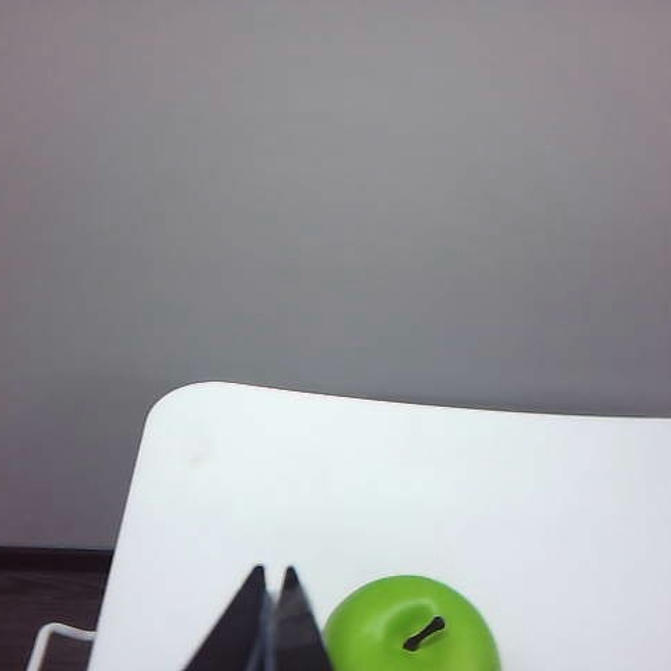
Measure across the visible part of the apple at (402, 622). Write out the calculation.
Real size ≈ 7.0 cm
Edges: (326, 622), (485, 622)
Size in pixels = 485 - 326 = 159 px
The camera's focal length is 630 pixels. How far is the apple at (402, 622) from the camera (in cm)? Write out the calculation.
Distance from the camera = focal length * real size / size in pixels = 630 * 7.0 / 159 = 27.7 cm
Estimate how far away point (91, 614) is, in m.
1.05
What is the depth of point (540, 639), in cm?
34.4
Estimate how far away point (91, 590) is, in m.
1.09
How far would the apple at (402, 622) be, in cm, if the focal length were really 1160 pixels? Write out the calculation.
Distance from the camera = focal length * real size / size in pixels = 1160 * 7.0 / 159 = 51.1 cm
